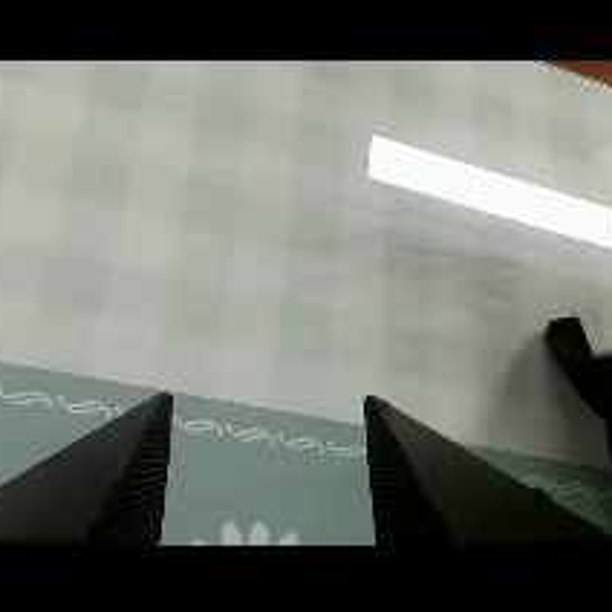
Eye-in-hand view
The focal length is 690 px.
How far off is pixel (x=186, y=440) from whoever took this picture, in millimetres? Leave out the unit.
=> 425
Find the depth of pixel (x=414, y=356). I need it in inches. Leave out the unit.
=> 19.9
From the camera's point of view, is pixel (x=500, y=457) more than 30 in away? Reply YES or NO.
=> NO
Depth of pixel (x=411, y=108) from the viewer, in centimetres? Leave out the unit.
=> 58.5
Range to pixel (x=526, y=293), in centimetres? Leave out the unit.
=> 56.1
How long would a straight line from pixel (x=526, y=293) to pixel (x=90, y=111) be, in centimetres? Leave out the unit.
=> 35.9
